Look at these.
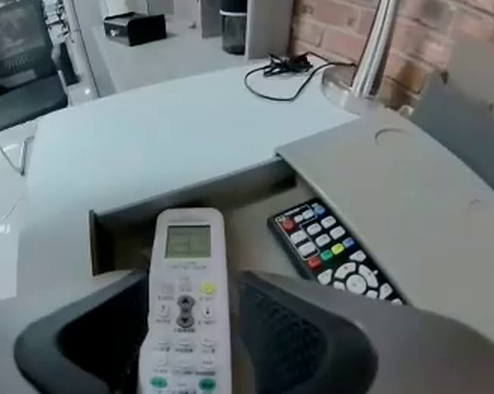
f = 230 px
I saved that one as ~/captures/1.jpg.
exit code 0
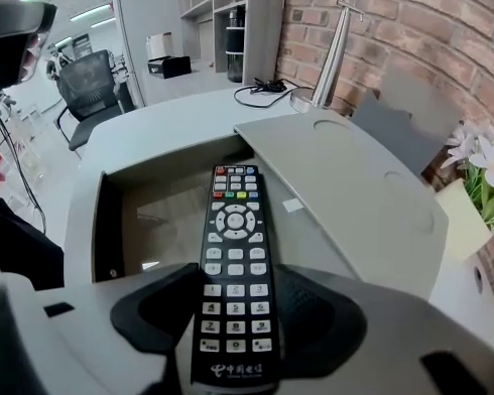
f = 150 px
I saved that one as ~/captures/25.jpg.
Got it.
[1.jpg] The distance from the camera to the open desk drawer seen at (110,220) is 0.147 m.
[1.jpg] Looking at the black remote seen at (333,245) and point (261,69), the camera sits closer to the black remote seen at (333,245).
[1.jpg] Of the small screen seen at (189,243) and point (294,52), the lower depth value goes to the small screen seen at (189,243).
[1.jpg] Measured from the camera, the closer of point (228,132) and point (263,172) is point (263,172).
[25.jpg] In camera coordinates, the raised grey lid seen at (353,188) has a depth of 0.122 m.
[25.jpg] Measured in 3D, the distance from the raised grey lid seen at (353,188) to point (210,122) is 0.244 m.
